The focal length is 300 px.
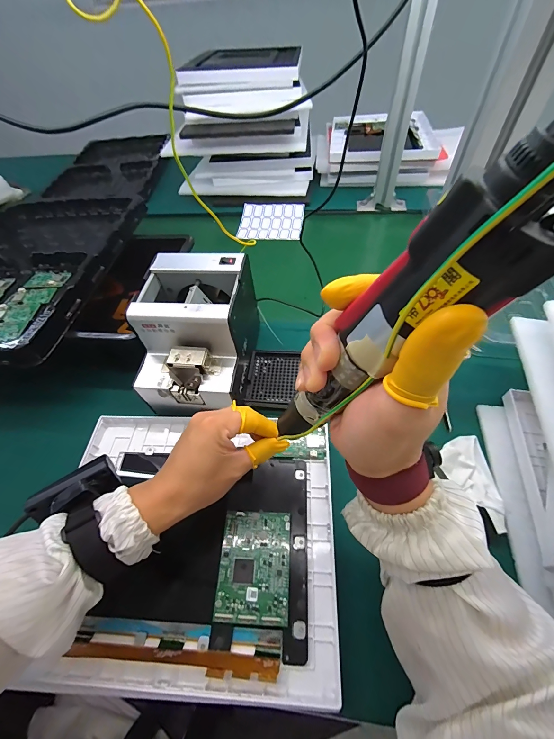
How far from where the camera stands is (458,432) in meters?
0.389

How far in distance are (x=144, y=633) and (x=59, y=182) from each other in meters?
1.175

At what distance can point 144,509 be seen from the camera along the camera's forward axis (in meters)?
0.250

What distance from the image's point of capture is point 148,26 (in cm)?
127.3

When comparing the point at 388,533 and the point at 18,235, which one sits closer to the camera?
the point at 388,533

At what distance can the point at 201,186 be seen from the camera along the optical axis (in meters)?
0.762

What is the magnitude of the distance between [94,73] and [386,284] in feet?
5.512

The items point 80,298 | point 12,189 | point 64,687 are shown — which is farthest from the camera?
point 12,189

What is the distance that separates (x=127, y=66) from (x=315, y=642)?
6.393ft

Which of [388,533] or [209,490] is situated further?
[209,490]

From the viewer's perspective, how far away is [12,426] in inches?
21.91

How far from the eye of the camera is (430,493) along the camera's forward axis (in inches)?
7.36

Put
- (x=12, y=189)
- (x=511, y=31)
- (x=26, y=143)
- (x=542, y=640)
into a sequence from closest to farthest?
(x=542, y=640), (x=511, y=31), (x=12, y=189), (x=26, y=143)

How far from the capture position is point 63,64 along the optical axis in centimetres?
106.9

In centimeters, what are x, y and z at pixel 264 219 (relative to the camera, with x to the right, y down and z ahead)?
(-2.9, -36.7, 74.0)

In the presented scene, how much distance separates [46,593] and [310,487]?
0.245m

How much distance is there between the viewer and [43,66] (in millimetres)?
1018

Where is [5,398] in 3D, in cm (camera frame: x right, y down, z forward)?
(-48.2, 5.1, 54.0)

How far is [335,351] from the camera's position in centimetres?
17.0

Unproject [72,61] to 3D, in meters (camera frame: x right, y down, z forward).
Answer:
(-0.731, -1.100, 1.084)

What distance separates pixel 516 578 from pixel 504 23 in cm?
88.4

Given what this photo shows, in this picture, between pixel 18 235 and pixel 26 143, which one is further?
pixel 26 143

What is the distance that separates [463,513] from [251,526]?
216mm
